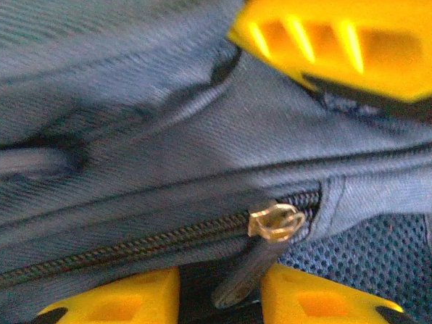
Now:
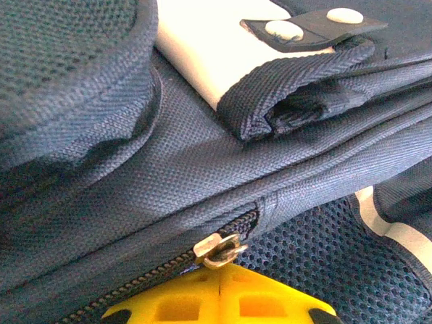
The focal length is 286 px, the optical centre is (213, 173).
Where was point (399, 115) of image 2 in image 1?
out of view
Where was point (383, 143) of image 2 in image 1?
out of view
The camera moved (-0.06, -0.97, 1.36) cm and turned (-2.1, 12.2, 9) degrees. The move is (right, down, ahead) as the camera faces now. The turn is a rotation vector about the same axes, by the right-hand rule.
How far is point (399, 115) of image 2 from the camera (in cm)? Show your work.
Match in image 1: out of view, so can't triangulate
Estimated depth ≈ 8.8 cm
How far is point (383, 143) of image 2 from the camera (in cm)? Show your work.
Match in image 1: out of view, so can't triangulate
Estimated depth ≈ 8.7 cm
